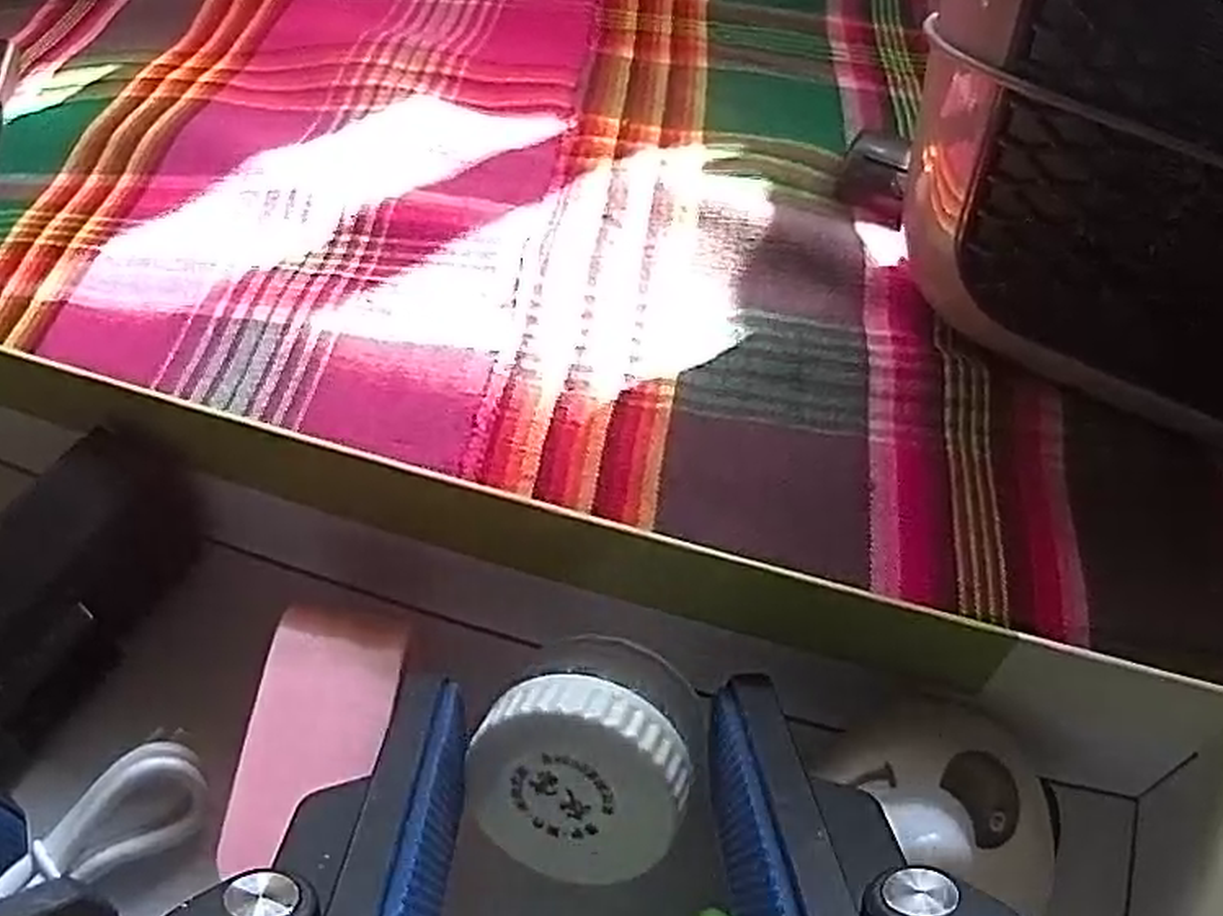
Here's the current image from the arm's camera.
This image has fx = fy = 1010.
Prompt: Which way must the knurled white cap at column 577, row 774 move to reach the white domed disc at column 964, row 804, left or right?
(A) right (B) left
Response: A

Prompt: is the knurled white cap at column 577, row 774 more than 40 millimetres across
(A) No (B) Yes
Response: A

